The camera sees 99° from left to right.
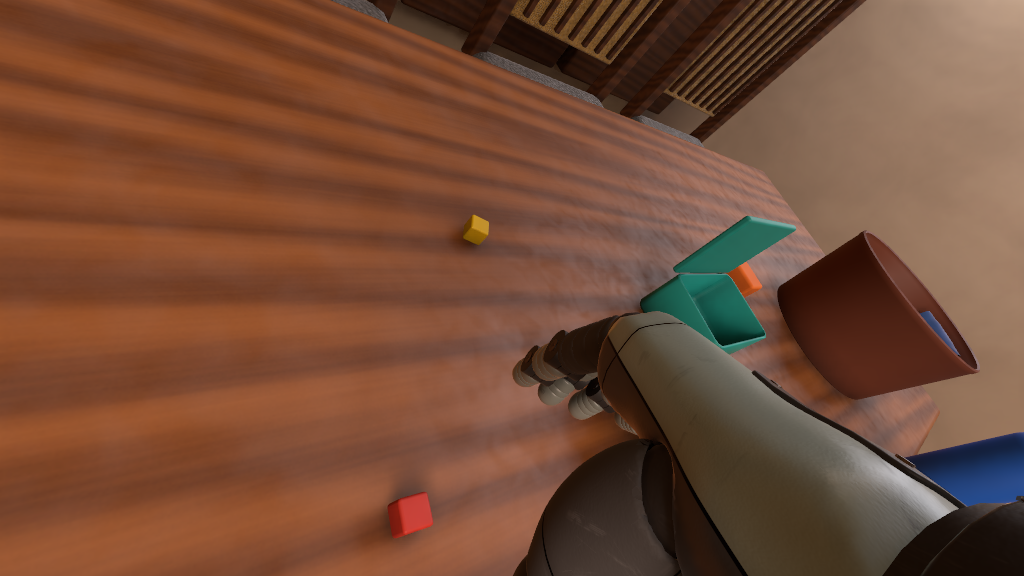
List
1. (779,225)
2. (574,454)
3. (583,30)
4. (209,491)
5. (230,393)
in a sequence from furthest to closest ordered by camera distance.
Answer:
(583,30) > (779,225) > (574,454) > (230,393) > (209,491)

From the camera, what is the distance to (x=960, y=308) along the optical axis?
1.829 metres

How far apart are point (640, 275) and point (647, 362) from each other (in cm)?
45.7

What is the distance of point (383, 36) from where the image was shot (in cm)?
50.1

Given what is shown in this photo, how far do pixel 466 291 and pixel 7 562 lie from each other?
272 millimetres

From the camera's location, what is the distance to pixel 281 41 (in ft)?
1.309

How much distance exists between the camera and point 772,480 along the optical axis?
0.069 meters

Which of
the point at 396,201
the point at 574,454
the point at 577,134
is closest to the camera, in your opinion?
the point at 574,454

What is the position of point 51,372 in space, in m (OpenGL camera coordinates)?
(-0.207, -0.038, -0.198)

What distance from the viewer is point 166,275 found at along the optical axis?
0.245m

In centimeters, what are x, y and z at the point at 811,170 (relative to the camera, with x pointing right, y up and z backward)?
(151.2, 59.3, -221.6)

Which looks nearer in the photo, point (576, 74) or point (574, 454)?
point (574, 454)

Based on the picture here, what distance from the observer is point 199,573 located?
7.52 inches

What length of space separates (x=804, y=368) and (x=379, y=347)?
683 mm

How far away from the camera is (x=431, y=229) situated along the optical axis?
38.2 cm

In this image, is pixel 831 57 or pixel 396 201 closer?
pixel 396 201

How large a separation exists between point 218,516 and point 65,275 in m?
0.143

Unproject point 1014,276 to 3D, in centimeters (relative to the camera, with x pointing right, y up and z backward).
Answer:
(196.3, 4.5, -171.5)

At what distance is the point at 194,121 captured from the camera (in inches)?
12.03

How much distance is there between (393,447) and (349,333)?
79mm

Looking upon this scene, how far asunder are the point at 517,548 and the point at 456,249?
9.16 inches

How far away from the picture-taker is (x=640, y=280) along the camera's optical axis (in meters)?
0.543
